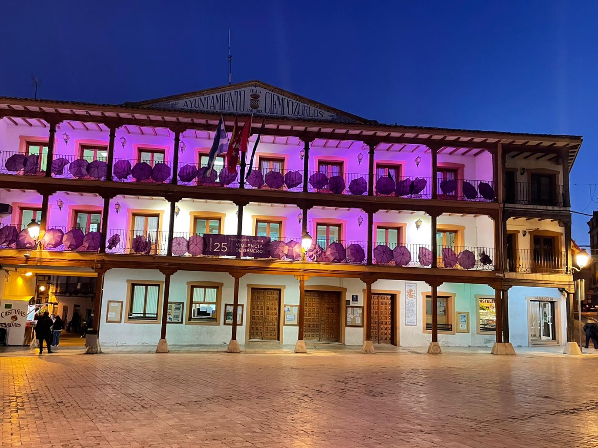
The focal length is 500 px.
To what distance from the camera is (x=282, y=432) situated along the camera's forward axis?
7164 millimetres

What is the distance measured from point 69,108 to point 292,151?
9.53 m

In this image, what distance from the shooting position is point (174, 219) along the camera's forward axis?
70.8ft

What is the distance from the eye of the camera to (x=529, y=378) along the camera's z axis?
44.4 feet

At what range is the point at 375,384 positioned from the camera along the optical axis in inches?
469

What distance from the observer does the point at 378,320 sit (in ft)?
76.7

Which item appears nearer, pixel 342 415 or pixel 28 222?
pixel 342 415

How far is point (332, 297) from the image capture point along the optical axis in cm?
2333

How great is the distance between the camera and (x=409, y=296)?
23349 millimetres

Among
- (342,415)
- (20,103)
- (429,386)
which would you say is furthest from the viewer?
(20,103)

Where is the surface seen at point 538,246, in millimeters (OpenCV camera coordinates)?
(11305, 1050, 23994)

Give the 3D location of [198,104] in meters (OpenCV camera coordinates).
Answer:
(-4.37, -5.21, 21.85)

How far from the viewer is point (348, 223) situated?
2282cm

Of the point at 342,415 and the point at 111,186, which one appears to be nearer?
the point at 342,415

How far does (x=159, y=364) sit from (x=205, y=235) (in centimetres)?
658

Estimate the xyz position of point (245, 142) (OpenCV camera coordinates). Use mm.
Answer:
(-2105, -3236, 19863)

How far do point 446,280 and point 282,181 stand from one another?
815cm

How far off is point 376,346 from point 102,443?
1720 centimetres

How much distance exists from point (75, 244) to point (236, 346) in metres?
7.54

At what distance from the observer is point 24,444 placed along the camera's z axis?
628cm

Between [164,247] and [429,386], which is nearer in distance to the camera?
[429,386]

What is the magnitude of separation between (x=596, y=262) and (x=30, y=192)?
53.1 m

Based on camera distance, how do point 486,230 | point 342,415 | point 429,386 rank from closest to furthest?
point 342,415 → point 429,386 → point 486,230
